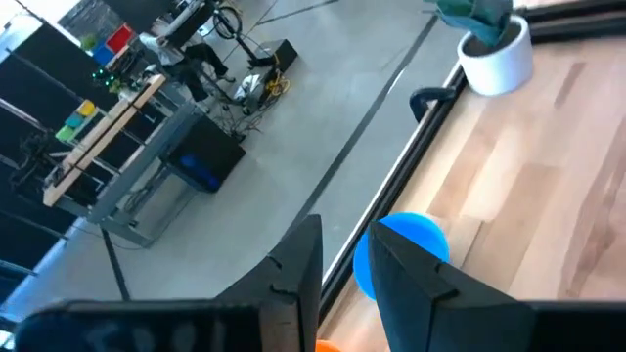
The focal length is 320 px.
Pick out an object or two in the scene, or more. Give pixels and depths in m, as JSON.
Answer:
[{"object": "green plant", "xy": [497, 54], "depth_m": 0.445}, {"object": "blue mini bowl", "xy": [421, 231], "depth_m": 0.407}]

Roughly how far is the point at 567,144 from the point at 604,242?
0.13m

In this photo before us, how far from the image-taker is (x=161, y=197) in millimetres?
3156

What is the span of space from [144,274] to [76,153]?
106.8 cm

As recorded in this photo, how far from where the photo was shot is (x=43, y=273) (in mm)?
4089

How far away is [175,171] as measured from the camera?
2.44 meters

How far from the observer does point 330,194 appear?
1830 mm

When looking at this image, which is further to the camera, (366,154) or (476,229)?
(366,154)

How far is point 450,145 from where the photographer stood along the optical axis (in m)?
0.49

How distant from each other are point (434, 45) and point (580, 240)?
2.08m

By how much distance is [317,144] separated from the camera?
2.20 meters

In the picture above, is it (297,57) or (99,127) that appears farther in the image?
(297,57)

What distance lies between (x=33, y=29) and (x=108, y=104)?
1686 millimetres

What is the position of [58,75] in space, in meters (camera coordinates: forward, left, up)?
(3.457, 2.841, 1.142)

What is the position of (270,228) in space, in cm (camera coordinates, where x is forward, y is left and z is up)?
(196.3, 27.9, -30.4)

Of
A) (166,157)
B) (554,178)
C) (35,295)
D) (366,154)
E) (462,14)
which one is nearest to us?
(554,178)

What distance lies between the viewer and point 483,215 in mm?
397

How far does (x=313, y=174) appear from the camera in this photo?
2.03m
